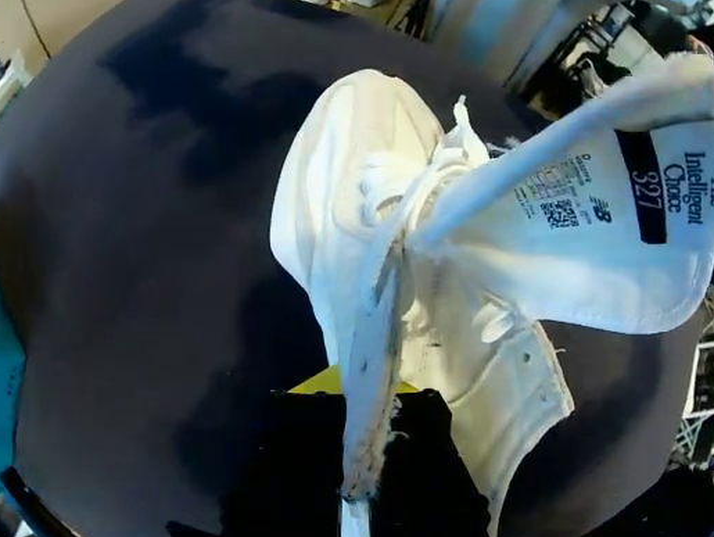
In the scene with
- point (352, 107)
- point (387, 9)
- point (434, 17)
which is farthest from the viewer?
point (387, 9)

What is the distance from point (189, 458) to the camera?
0.173 meters

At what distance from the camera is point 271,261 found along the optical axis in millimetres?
223

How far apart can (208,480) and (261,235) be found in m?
0.215

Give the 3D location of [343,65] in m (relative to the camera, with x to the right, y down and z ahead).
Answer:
(-0.017, -0.242, 0.291)

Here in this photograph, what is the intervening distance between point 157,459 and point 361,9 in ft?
8.168

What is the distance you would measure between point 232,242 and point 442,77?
1.058ft

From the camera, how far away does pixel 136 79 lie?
255 millimetres

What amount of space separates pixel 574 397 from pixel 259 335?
317mm

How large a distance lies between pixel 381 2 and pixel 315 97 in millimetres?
2283

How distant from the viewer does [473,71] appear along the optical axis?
32.5 centimetres

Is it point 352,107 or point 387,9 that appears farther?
point 387,9

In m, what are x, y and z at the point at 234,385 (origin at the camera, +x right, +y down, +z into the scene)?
(-0.092, 0.089, 0.196)

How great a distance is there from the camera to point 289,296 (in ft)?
0.718

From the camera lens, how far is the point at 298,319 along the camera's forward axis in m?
0.216

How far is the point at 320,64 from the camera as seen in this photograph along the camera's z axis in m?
0.287

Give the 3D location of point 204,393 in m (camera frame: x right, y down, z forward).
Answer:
(-0.117, 0.098, 0.191)

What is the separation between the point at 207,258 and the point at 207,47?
31.3 cm

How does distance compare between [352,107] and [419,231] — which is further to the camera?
[352,107]

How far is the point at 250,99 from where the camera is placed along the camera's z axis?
262 millimetres

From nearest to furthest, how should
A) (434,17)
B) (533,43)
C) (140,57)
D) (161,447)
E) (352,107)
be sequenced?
1. (352,107)
2. (161,447)
3. (140,57)
4. (533,43)
5. (434,17)

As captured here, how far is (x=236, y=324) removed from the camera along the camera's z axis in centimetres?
20.8
